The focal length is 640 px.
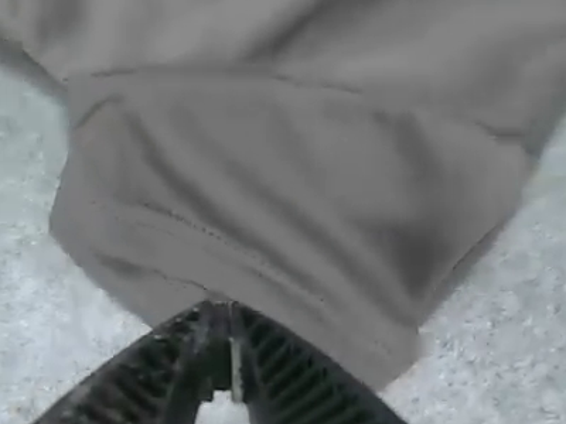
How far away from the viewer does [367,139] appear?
0.636 ft

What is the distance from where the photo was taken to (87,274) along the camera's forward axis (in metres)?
0.194

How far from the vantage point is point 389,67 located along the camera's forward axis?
190 mm

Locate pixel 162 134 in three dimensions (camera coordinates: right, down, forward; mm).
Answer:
(-35, -22, 187)

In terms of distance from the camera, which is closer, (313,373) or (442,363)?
(313,373)

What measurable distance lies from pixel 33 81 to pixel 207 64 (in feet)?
0.161

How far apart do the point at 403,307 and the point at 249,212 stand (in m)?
0.059

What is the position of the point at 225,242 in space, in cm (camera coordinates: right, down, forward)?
(-1.8, 0.9, 19.6)

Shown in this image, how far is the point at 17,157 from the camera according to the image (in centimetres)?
18.4

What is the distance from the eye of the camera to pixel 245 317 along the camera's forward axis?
12.7cm

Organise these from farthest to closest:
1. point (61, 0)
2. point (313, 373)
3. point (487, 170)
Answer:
point (487, 170) → point (61, 0) → point (313, 373)

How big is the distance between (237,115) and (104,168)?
0.138 feet

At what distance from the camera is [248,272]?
19.9 cm

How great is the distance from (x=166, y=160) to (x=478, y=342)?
4.63 inches

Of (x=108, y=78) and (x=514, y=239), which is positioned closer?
(x=108, y=78)

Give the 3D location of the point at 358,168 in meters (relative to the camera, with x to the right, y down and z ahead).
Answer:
(0.023, -0.013, 0.195)

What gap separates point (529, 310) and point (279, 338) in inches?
4.88

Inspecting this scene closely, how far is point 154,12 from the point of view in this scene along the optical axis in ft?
0.590

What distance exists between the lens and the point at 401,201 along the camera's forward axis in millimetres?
199

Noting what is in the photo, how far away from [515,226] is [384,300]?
4.7 cm

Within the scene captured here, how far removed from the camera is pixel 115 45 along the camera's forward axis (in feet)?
0.593

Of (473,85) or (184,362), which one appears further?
(473,85)

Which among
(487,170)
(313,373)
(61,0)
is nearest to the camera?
(313,373)
